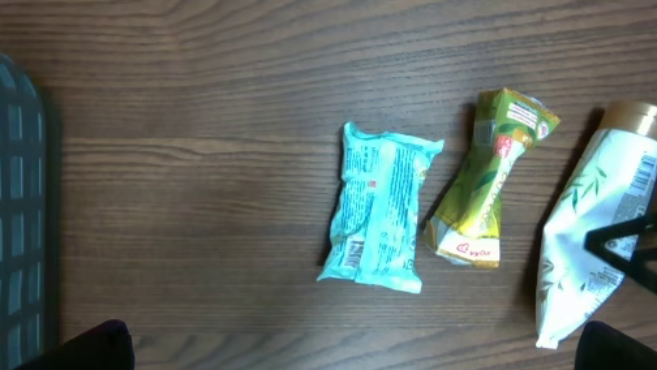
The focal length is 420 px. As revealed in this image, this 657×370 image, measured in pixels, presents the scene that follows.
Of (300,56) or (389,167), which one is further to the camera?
(300,56)

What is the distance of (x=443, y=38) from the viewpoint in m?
0.351

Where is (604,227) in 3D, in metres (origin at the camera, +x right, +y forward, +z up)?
(0.205, 0.303, -0.031)

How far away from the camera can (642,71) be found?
14.00 inches

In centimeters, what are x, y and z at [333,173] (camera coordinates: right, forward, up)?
(0.4, 35.2, 0.9)

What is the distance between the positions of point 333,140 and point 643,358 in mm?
294

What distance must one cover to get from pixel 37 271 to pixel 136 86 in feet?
0.507

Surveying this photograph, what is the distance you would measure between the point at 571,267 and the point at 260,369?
10.53 inches

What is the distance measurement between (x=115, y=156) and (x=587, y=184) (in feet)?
1.244

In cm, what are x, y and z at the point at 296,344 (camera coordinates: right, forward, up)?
(-2.7, 35.6, -13.5)

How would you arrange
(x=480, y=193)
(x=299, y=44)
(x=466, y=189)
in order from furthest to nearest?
(x=299, y=44) → (x=466, y=189) → (x=480, y=193)

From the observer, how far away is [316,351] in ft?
1.170

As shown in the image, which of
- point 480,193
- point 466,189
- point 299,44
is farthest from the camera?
point 299,44

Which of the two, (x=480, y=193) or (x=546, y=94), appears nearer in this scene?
(x=480, y=193)

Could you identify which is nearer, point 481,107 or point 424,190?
point 481,107

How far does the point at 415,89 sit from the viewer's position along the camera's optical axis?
0.352 metres

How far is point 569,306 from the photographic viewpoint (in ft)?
1.037

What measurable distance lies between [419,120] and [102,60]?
10.22 inches

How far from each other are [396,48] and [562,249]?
211 mm

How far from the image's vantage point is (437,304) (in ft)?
1.175

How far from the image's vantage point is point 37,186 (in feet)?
0.967

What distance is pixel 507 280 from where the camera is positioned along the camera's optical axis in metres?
0.359

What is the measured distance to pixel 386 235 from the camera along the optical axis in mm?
326
